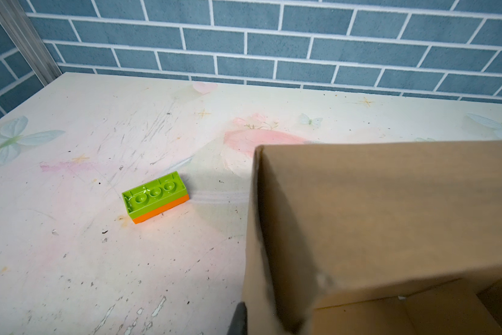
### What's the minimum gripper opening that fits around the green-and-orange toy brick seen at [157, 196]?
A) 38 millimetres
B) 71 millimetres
A

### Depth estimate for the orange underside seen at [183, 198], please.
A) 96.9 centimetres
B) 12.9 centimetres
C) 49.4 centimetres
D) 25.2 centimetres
D

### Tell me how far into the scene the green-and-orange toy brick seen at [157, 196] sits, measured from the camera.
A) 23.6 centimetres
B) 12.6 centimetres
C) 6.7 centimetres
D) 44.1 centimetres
A

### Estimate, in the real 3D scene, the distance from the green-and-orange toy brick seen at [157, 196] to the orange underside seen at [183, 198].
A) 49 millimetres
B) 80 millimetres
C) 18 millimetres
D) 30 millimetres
D

